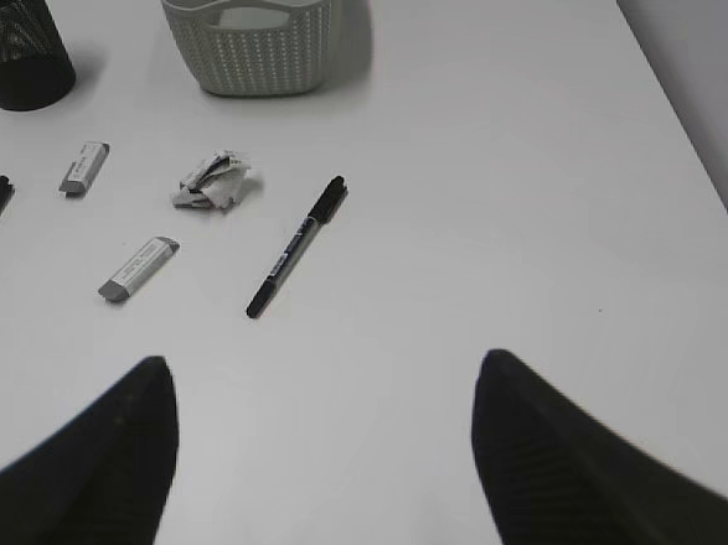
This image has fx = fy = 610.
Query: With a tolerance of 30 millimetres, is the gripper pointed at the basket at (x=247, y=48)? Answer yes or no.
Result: No
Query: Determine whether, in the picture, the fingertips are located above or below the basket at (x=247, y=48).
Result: Below
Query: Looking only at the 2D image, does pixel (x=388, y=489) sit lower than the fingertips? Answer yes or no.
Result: Yes
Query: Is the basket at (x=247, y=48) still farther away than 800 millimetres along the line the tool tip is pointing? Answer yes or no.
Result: No
